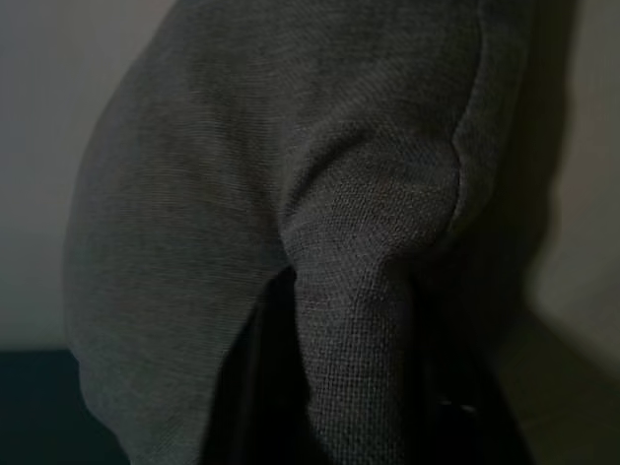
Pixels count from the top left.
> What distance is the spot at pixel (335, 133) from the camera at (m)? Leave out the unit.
0.083
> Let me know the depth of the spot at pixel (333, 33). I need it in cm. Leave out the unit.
8.7
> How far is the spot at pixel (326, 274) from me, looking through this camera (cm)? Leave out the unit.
7.8
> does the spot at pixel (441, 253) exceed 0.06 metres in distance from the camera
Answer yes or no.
yes
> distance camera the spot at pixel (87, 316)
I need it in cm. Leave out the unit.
14.5
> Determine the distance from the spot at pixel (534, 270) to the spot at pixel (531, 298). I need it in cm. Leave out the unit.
0.8
